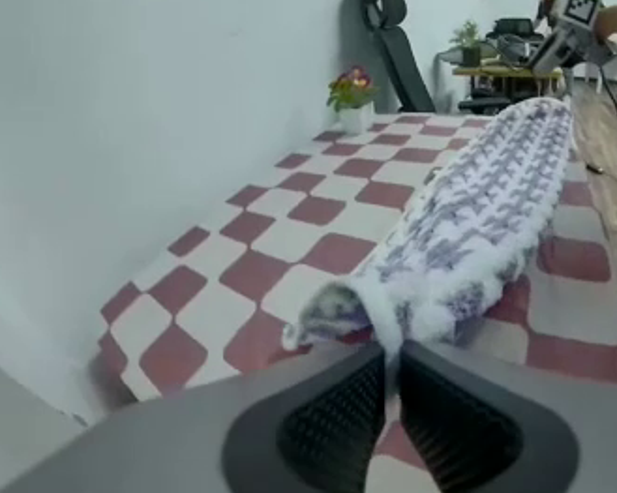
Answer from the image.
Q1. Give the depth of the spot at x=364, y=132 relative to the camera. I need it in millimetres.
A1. ~640 mm

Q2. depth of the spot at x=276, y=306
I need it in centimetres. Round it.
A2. ~32 cm

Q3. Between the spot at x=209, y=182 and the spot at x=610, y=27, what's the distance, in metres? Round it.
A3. ~0.80 m

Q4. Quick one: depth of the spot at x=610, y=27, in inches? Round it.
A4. ~8 in

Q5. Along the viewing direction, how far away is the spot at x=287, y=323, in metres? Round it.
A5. ~0.29 m

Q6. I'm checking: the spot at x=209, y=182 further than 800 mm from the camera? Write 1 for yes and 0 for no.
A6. 0

